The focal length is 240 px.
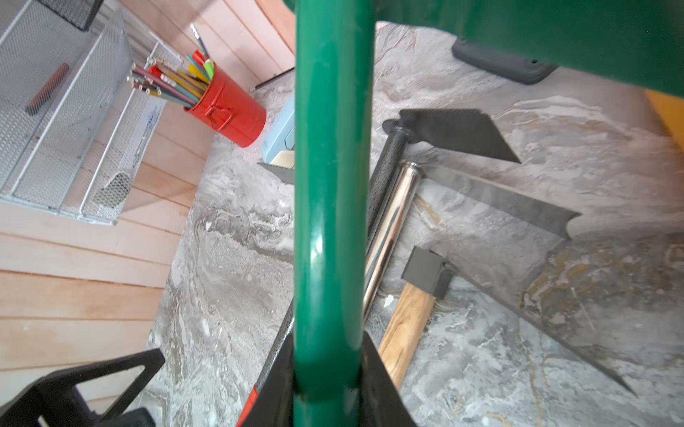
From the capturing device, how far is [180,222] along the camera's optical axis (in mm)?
588

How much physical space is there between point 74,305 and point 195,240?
0.229 metres

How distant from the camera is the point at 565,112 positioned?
0.665 ft

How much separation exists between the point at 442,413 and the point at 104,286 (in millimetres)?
610

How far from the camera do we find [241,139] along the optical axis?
476 mm

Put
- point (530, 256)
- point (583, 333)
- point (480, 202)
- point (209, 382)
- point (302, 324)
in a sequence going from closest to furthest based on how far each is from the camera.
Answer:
point (302, 324)
point (583, 333)
point (530, 256)
point (480, 202)
point (209, 382)

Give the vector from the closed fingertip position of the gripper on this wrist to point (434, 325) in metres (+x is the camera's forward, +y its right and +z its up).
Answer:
(0.115, 0.093, -0.044)

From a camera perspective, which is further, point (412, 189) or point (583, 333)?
point (412, 189)

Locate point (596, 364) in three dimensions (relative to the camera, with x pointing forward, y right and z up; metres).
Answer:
(0.151, 0.170, -0.091)

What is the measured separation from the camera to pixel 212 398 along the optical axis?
1.077ft

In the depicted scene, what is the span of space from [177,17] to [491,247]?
0.633m

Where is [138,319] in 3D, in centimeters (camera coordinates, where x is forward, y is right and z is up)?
(51.9, -41.2, -22.2)

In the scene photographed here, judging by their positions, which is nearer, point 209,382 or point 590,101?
point 590,101

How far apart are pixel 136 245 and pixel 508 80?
68.6 cm

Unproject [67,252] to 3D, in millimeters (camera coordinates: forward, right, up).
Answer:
(436, -477, -72)

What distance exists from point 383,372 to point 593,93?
0.895ft

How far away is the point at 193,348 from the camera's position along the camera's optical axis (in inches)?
15.24

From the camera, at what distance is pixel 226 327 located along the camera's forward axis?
36.0 centimetres

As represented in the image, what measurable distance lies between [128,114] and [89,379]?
427mm

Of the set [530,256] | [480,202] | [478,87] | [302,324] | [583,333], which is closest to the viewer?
[302,324]

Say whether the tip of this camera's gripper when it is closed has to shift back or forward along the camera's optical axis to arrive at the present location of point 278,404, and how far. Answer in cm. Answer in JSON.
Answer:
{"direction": "back", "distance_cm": 3.4}

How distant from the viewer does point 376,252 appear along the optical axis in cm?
23.3

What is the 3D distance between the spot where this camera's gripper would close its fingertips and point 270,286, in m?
0.258

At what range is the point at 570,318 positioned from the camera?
16.5cm

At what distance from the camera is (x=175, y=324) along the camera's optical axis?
437mm

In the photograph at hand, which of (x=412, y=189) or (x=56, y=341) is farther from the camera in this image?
(x=56, y=341)

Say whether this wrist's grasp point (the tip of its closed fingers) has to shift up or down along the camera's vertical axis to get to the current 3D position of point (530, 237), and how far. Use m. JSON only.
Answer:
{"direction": "up", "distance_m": 0.030}
